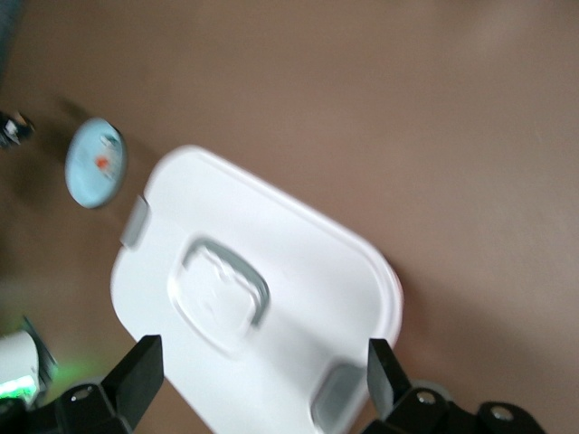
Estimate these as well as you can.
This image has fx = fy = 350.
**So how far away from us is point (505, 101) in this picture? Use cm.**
38.5 cm.

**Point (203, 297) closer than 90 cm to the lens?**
Yes.

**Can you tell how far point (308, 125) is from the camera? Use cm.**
50.8 cm.

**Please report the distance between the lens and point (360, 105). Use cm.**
47.1 cm.

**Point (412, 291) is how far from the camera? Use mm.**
411 mm.

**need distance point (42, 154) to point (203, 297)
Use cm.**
80.8 cm.

